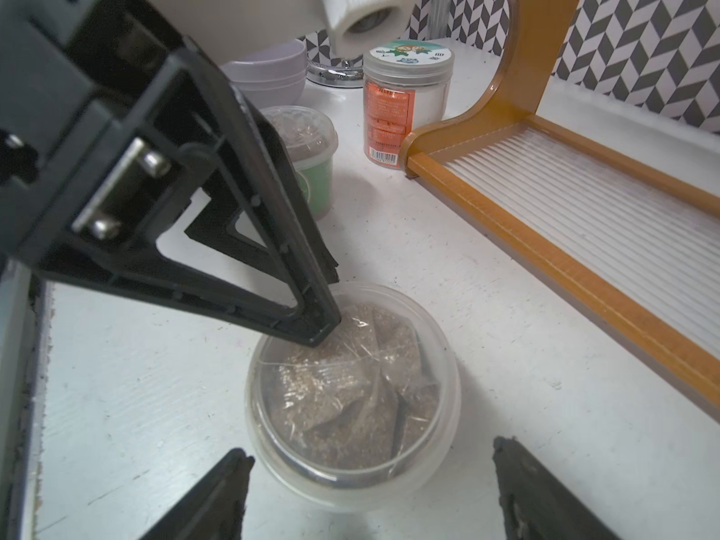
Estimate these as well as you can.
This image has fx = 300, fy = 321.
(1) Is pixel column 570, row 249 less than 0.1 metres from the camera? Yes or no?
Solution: No.
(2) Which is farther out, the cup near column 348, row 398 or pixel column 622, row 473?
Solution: pixel column 622, row 473
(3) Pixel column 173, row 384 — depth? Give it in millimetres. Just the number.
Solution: 160
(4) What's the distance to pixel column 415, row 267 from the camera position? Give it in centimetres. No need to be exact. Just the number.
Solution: 22
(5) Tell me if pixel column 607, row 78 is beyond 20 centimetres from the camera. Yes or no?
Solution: Yes.
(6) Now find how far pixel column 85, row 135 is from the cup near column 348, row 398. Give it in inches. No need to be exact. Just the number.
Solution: 4
